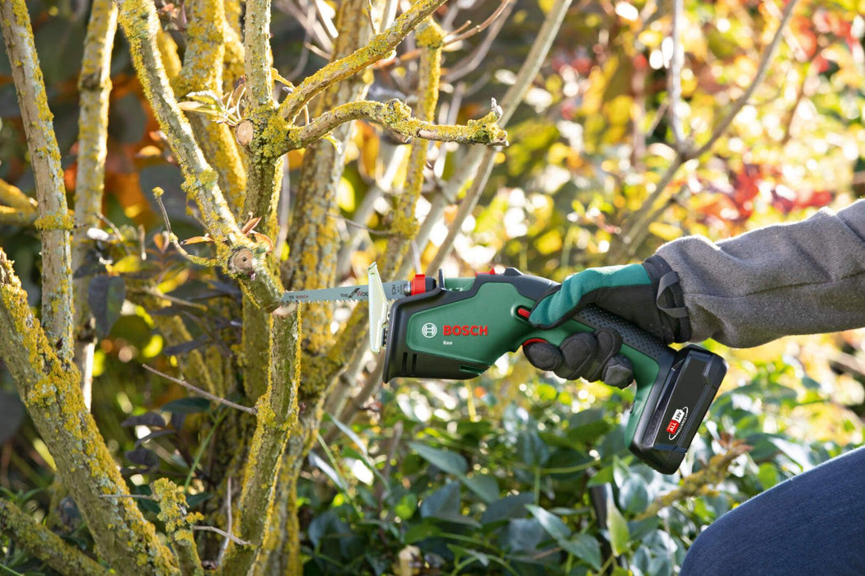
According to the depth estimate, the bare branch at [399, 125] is 1.13m from the camera.
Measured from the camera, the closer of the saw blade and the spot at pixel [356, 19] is the saw blade.
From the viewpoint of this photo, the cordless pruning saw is 1.38m away.
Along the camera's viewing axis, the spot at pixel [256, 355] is 1.44m out.
